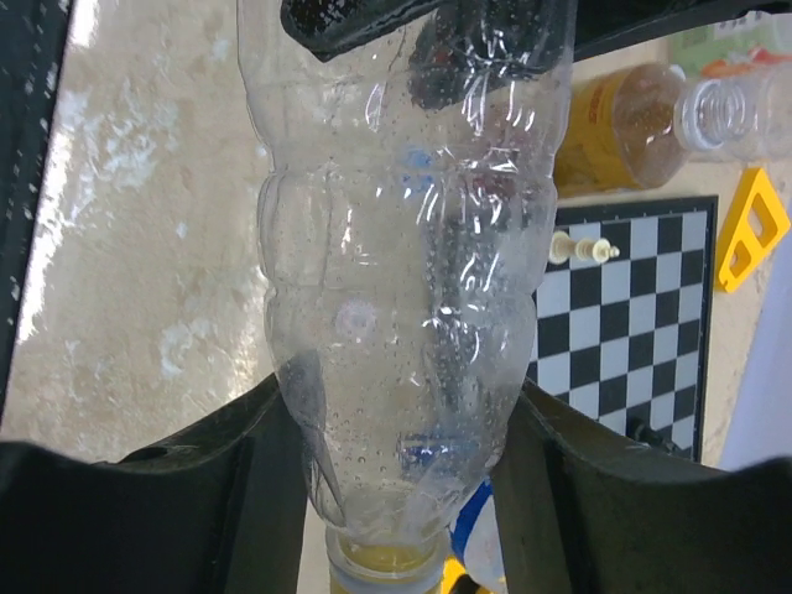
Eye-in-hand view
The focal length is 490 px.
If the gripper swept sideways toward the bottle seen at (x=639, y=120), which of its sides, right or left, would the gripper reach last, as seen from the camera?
right
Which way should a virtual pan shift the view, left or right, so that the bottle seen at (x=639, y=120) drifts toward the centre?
right
